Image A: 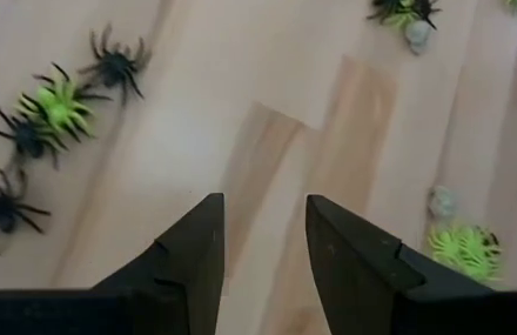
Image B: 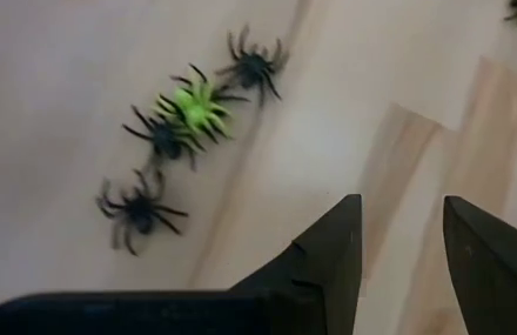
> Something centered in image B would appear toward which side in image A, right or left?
left
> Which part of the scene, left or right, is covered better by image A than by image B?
right
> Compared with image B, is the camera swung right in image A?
yes
